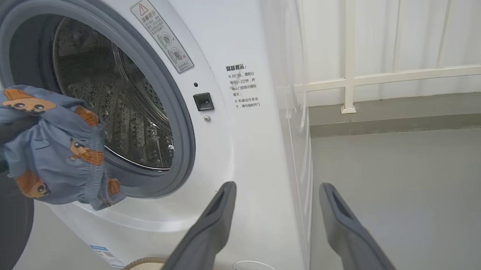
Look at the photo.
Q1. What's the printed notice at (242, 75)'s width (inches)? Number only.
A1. 1.2

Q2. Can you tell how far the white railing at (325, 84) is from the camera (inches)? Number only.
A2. 37.2

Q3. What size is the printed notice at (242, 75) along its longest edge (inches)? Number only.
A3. 1.7

